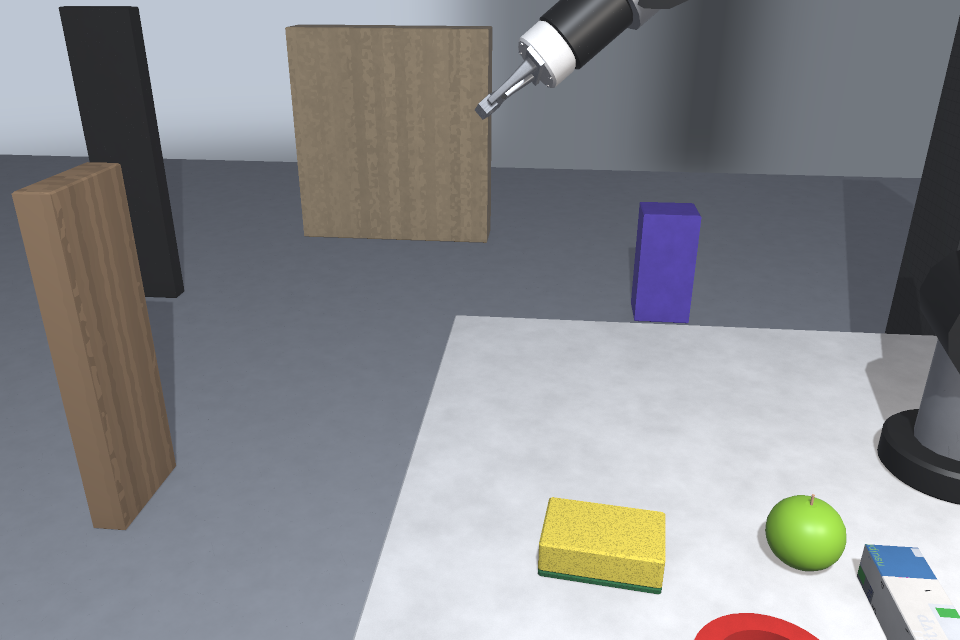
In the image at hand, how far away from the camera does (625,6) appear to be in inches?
30.94

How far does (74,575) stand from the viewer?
168.5cm

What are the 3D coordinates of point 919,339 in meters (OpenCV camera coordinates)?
(0.638, 0.028, 1.138)

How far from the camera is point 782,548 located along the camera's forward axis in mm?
681

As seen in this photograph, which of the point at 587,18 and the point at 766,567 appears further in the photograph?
the point at 587,18

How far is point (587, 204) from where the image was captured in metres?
4.370

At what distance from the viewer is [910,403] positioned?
0.969m

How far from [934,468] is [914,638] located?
259 mm

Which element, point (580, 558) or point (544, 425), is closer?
point (580, 558)

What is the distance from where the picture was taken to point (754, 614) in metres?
0.618

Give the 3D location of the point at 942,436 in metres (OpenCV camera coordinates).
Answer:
(0.471, 0.119, 0.797)

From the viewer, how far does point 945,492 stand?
783mm

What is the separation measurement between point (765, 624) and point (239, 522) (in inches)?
58.60

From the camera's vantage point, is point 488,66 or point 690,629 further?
point 488,66

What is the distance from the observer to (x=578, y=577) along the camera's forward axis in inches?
26.83

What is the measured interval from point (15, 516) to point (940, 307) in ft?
6.445

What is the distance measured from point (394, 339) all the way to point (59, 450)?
109.3cm
